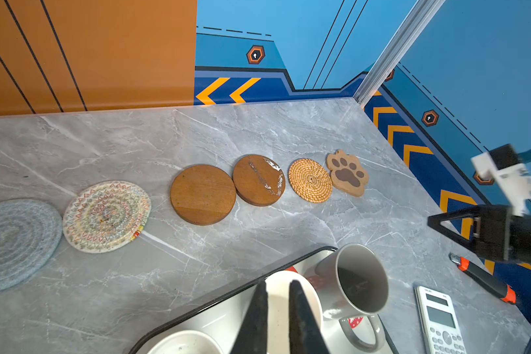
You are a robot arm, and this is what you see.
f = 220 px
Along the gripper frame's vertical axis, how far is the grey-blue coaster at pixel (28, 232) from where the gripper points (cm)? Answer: It's 11 cm down in the gripper's frame.
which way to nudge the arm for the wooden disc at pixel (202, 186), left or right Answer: The answer is left.
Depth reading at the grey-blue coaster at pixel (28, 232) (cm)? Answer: Estimated at 28 cm.
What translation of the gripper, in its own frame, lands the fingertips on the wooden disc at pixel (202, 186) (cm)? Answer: In the end effector's own frame, reaching the wooden disc at pixel (202, 186) takes a move of 13 cm left, 12 cm down and 28 cm forward.
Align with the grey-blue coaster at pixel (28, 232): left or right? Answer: Left for the grey-blue coaster at pixel (28, 232).
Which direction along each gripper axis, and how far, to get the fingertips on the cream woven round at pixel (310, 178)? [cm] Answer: The gripper should go 7 cm right, 16 cm down and 37 cm forward.
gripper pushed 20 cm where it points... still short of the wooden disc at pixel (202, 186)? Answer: Yes.
